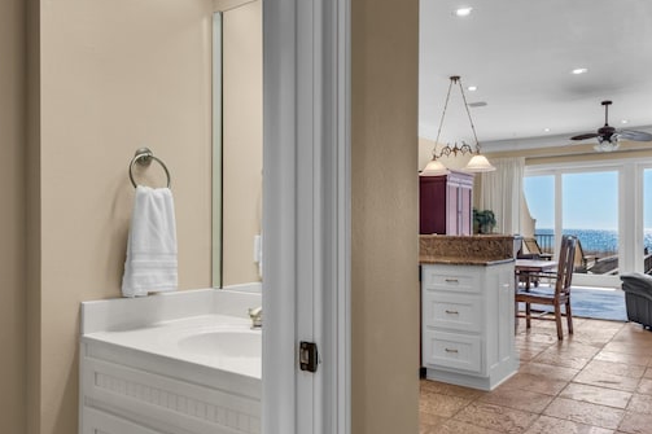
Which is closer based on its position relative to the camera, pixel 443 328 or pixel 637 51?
pixel 443 328

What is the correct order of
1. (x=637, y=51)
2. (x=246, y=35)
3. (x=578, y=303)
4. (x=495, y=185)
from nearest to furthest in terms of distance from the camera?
(x=246, y=35) → (x=637, y=51) → (x=578, y=303) → (x=495, y=185)

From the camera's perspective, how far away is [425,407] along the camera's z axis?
10.0 feet

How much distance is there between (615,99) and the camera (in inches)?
246

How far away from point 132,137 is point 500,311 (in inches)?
107

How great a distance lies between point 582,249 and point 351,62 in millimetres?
9023

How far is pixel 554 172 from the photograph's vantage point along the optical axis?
9113 mm

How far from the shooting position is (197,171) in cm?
217

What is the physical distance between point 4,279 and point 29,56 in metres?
0.76

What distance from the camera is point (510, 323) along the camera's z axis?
11.9 ft

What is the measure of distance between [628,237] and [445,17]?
6410 mm

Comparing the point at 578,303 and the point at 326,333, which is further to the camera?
the point at 578,303

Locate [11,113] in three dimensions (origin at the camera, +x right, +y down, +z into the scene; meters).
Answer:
(-1.07, -0.35, 1.71)

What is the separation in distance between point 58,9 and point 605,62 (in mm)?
4912

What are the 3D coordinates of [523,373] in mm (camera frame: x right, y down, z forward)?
(1493, 1189, 3723)

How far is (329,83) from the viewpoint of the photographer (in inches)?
40.2

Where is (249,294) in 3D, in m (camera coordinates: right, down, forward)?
(-0.32, 0.33, 2.11)

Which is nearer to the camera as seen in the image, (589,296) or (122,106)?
(122,106)

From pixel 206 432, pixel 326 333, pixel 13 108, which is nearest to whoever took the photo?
pixel 326 333

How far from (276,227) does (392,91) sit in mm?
501

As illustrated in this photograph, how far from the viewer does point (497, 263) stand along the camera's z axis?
349cm

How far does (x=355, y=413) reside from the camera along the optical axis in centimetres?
109

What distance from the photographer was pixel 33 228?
1695 mm
